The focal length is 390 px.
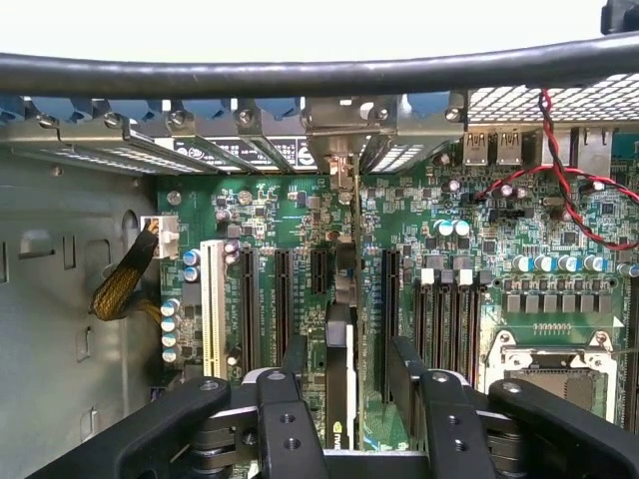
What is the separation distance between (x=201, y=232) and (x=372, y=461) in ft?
0.588

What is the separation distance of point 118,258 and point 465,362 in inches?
7.94

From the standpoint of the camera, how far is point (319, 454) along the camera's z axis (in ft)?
0.241

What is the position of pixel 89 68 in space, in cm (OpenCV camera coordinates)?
(-4.2, -3.2, 7.2)

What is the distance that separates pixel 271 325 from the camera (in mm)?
232

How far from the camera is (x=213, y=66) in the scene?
73 millimetres

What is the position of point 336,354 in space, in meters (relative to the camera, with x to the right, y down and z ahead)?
(0.007, 0.043, 0.153)

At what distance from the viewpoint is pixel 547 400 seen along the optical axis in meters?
0.093

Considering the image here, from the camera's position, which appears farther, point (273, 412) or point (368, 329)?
point (368, 329)

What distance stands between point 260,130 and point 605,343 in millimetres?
232

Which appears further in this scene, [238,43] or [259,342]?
[259,342]

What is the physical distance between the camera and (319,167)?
0.200 metres

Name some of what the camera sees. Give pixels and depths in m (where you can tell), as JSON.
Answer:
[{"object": "gpu", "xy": [339, 379]}, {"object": "motherboard", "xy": [419, 230], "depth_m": 0.226}]

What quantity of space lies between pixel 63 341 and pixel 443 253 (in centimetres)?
19.3

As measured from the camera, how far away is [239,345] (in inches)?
9.15

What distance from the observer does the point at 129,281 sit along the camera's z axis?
16.7cm

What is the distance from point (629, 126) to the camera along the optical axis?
0.189m

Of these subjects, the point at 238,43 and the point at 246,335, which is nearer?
the point at 238,43
